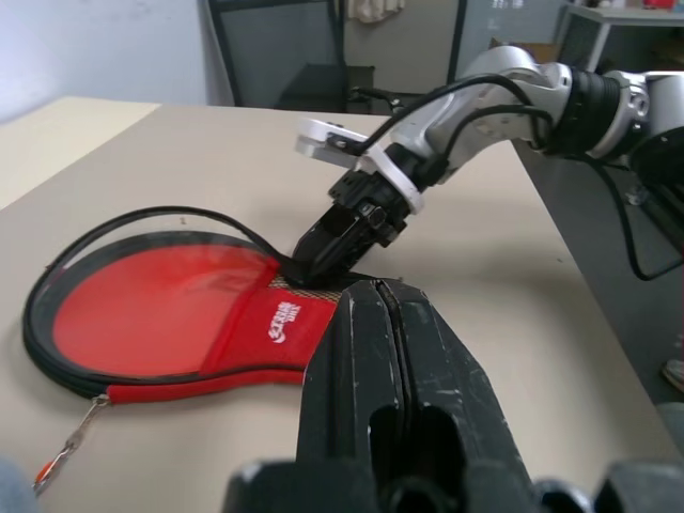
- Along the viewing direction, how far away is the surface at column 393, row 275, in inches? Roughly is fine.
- 15 in.
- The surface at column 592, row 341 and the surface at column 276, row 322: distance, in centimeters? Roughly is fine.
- 24 cm.
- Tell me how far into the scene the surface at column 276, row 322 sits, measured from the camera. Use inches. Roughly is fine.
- 12 in.
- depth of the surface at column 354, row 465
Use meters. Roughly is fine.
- 0.05 m.
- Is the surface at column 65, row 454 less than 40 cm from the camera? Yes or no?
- Yes.
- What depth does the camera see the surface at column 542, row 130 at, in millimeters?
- 318 mm.
